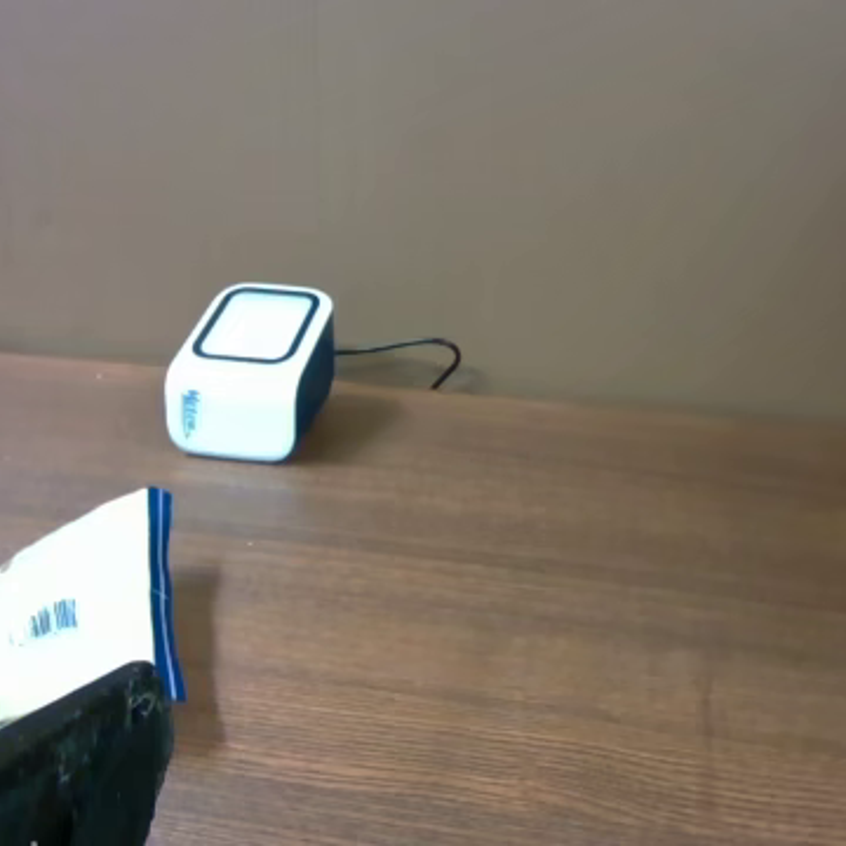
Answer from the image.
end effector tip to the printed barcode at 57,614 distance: 29 cm.
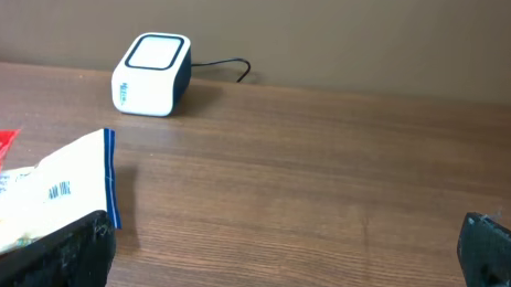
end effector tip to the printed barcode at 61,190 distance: 29 cm.
